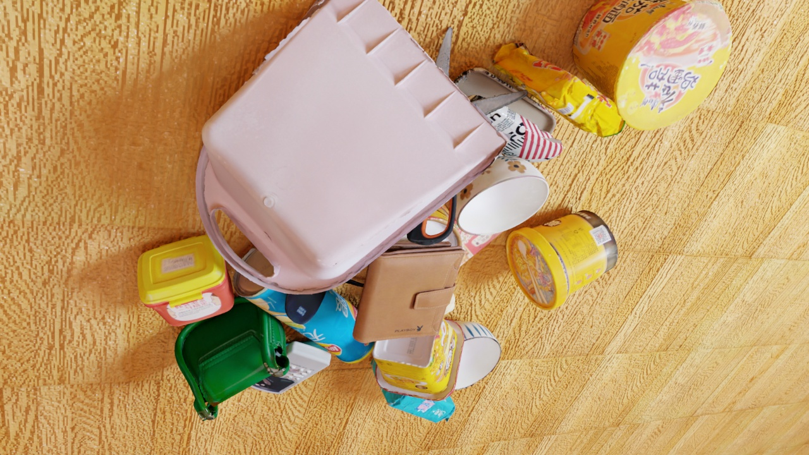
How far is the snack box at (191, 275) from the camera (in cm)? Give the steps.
Edges: (138, 294), (226, 270)
Physical size ≈ 10.1 cm
Size in the image = √((226 − 138)² + (294 − 270)²) = 91 px
Focal length ≈ 580 px
Distance from the camera = focal length × physical size / size in the image = 580 × 10.1 / 91 = 64.4 cm
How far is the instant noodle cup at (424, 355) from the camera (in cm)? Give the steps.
Edges: (373, 355), (461, 355)
Physical size ≈ 11.8 cm
Size in the image = 461 − 373 = 88 px
Distance from the camera = focal length × physical size / size in the image = 580 × 11.8 / 88 = 77.8 cm
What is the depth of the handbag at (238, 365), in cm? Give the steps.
Edges: (186, 381), (283, 327)
Physical size ≈ 13.5 cm
Size in the image = √((283 − 186)² + (381 − 327)²) = 111 px
Distance from the camera = focal length × physical size / size in the image = 580 × 13.5 / 111 = 70.5 cm
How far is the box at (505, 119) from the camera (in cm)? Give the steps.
Edges: (481, 68), (538, 162)
Physical size ≈ 12.8 cm
Size in the image = √((538 − 481)² + (162 − 68)²) = 110 px
Distance from the camera = focal length × physical size / size in the image = 580 × 12.8 / 110 = 67.5 cm
